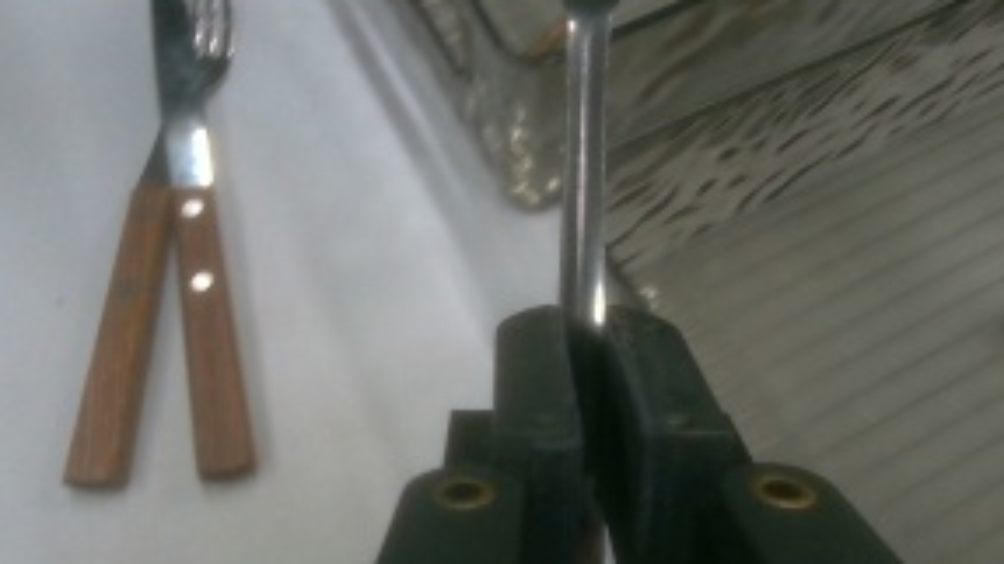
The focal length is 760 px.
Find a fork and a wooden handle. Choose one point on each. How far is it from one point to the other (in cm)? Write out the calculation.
Fork: pixel (173, 208), depth ≈ 25.0 cm
Wooden handle: pixel (103, 432), depth ≈ 22.2 cm
Offset in the image plane ≈ 7.0 cm
Depth offset = 25.0 - 22.2 = 2.8 cm
Total distance = sqrt(offset in the image plane^2 + depth offset^2) = sqrt(7.0^2 + 2.8^2) = 7.5 cm
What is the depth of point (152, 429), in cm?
23.3
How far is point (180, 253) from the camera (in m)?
0.24
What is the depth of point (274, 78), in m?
0.28
